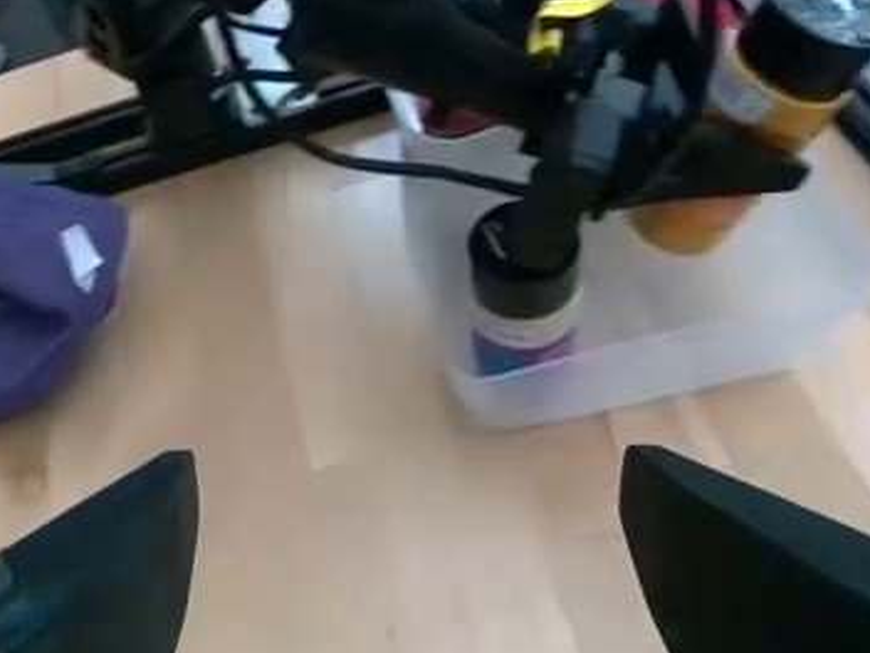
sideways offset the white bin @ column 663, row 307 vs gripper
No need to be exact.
Roughly 7 inches right for the white bin @ column 663, row 307.
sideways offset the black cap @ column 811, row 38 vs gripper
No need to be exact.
Roughly 6 inches right for the black cap @ column 811, row 38.
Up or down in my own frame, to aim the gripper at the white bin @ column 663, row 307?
For pointing at the white bin @ column 663, row 307, the required vertical shift in the gripper's own frame is down.
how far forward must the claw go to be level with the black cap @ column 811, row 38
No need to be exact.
Estimated 7 inches.
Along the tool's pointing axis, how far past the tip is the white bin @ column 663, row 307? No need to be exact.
Still 12 inches.
